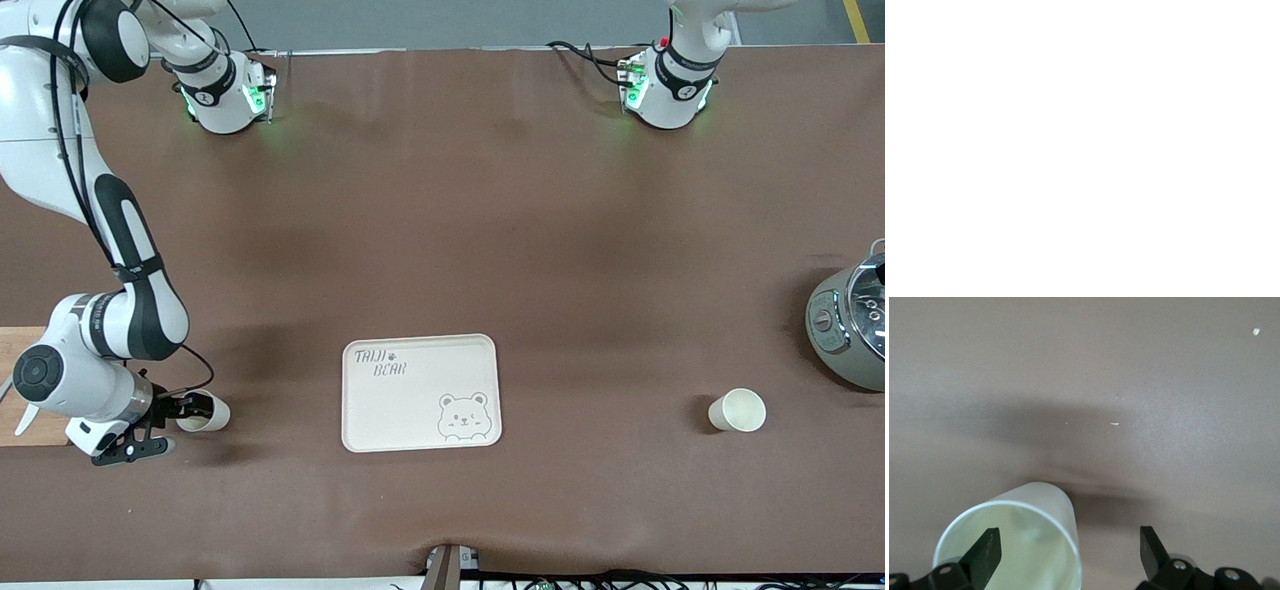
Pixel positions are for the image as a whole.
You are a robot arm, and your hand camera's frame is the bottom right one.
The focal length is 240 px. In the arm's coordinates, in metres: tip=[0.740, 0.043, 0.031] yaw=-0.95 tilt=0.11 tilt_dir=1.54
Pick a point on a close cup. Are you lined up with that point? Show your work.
Close cup: at (1042, 542)
Where the gripper would land: (1074, 519)
Error right in the image: about -0.028 m
Error up in the image: about -0.024 m
Image right, in the arm's axes = (cos(yaw), sin(yaw)) = (cos(-0.95), sin(-0.95)) = (0.582, -0.813)
Image up, in the arm's axes = (-sin(yaw), cos(yaw)) = (0.813, 0.582)
Move = error right * image right + error up * image up = -0.028 * (0.582, -0.813) + (-0.024) * (0.813, 0.582) = (-0.036, 0.009) m
Goal = tip + move = (0.740, 0.043) + (-0.036, 0.009) = (0.704, 0.052) m
Distance to move = sqrt((-0.036)^2 + 0.009^2) = 0.037 m
Lined up (within 0.02 m)? 0.037 >= 0.02, so no
